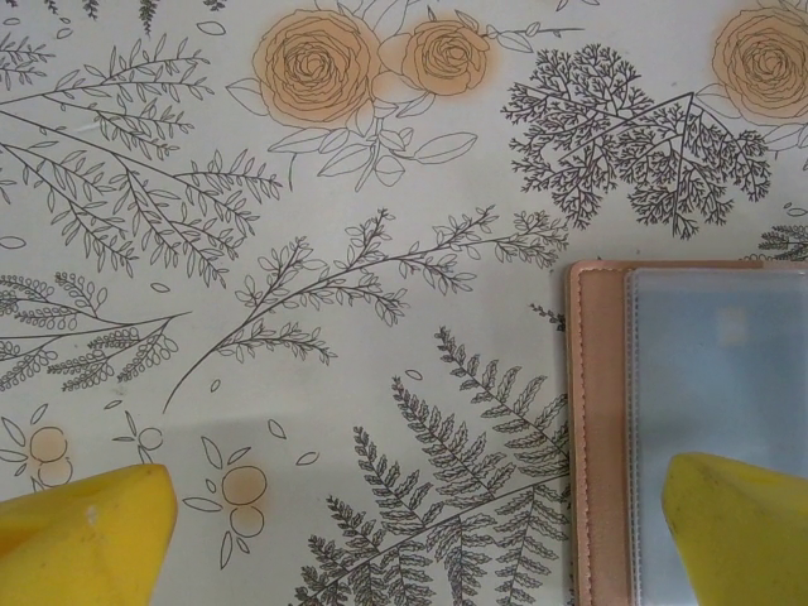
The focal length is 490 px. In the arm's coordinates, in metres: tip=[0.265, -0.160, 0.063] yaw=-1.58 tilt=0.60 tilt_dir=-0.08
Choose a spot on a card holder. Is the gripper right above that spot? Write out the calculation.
Card holder: pixel (716, 337)
Where the gripper would land: (408, 447)
Error right in the image ≈ 0.086 m
Error up in the image ≈ 0.030 m
Image right, in the arm's axes = (cos(yaw), sin(yaw)) = (cos(-1.58), sin(-1.58)) = (-0.009, -1.000)
Image up, in the arm's axes = (-sin(yaw), cos(yaw)) = (1.000, -0.009)
Move = error right × image right + error up × image up = 0.086 × (-0.009, -1.000) + 0.030 × (1.000, -0.009) = (0.029, -0.086) m
Goal = tip + move = (0.265, -0.160) + (0.029, -0.086) = (0.294, -0.246) m
Length of the move = √(0.029² + (-0.086)²) = 0.091 m
Lined up (within 0.02 m)? 0.091 ≥ 0.02, so no
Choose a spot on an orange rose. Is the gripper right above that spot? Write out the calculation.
Orange rose: pixel (316, 62)
Where the gripper would land: (408, 447)
Error right in the image ≈ -0.028 m
Error up in the image ≈ 0.120 m
Image right, in the arm's axes = (cos(yaw), sin(yaw)) = (cos(-1.58), sin(-1.58)) = (-0.009, -1.000)
Image up, in the arm's axes = (-sin(yaw), cos(yaw)) = (1.000, -0.009)
Move = error right × image right + error up × image up = -0.028 × (-0.009, -1.000) + 0.120 × (1.000, -0.009) = (0.120, 0.027) m
Goal = tip + move = (0.265, -0.160) + (0.120, 0.027) = (0.385, -0.133) m
Length of the move = √(0.120² + 0.027²) = 0.123 m
Lined up (within 0.02 m)? 0.123 ≥ 0.02, so no
